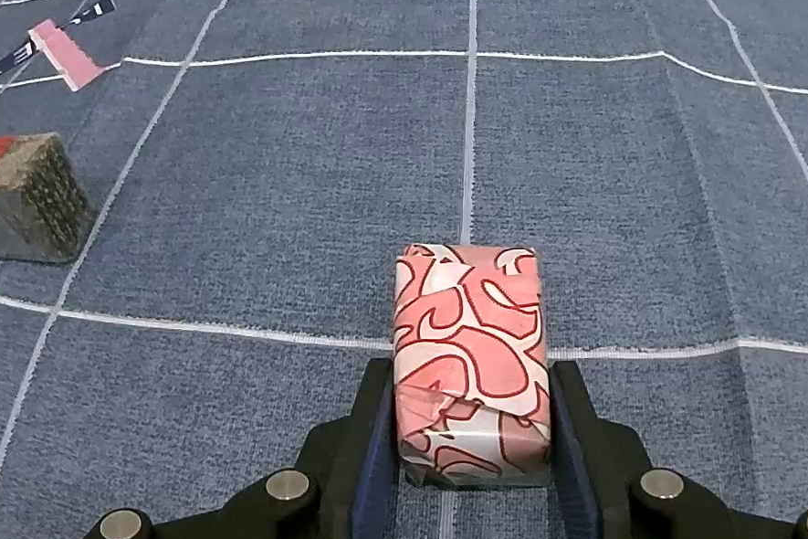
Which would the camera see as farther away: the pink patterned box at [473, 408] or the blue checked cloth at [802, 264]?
The blue checked cloth.
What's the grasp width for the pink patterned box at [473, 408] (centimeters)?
3.0 centimeters.
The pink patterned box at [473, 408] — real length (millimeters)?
51 millimeters.
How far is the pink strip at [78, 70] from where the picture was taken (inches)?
8.7 inches.
